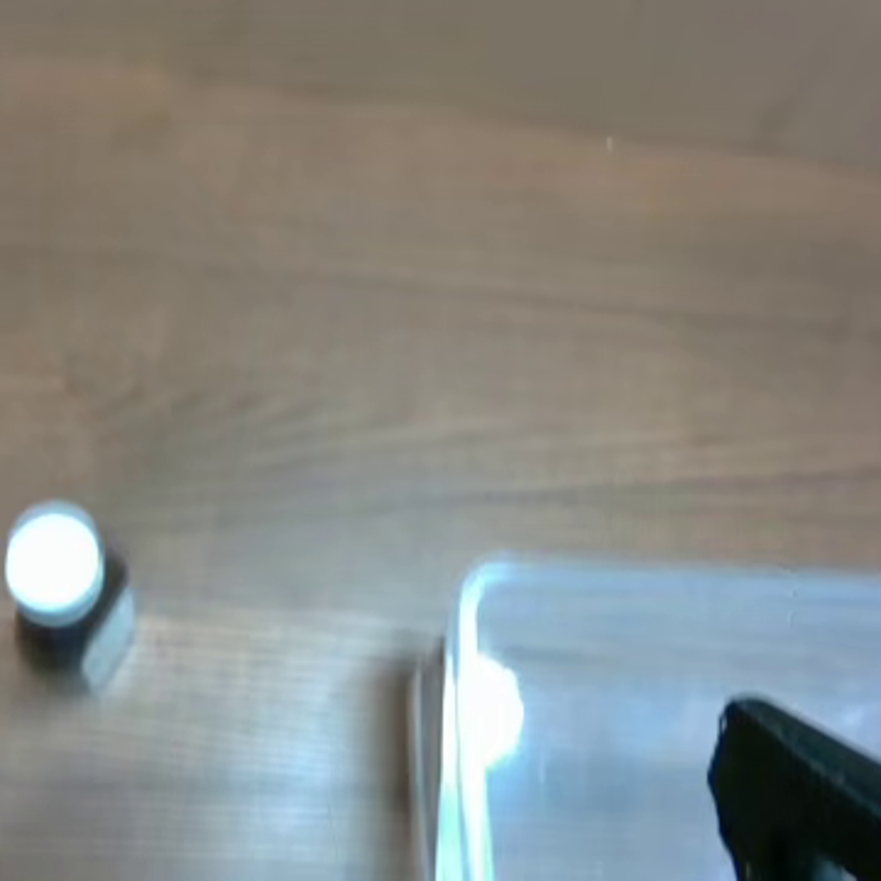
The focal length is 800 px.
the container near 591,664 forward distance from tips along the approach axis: 0.230 m
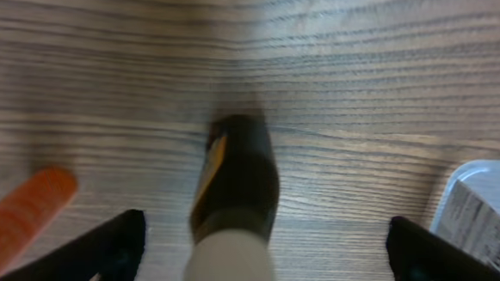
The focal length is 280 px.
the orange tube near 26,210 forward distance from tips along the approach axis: 0.040 m
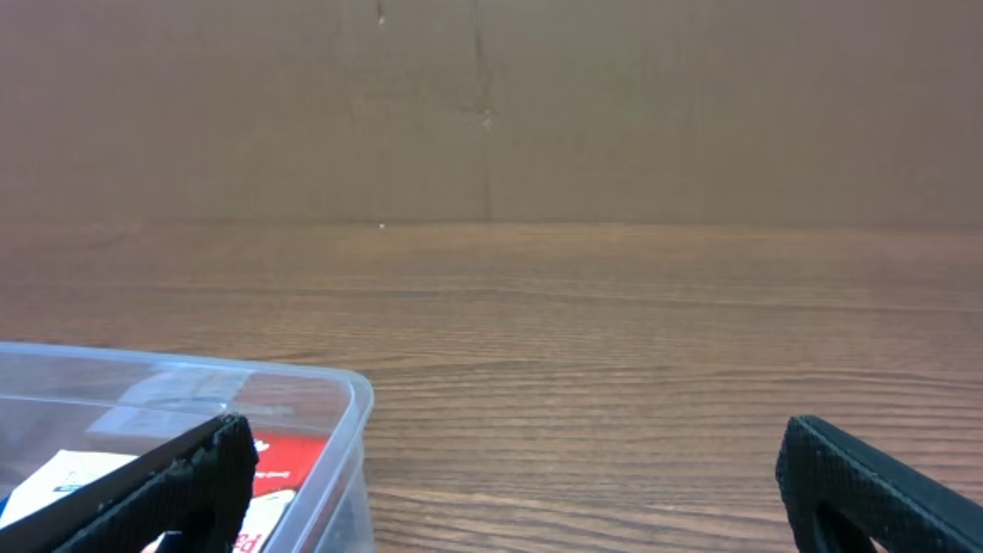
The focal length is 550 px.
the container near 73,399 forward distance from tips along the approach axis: 0.158 m
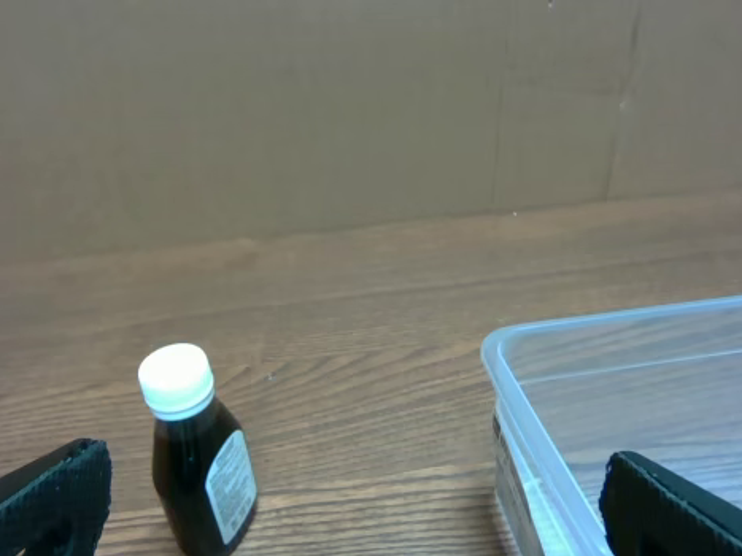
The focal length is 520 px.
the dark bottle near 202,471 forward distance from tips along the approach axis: 0.101 m
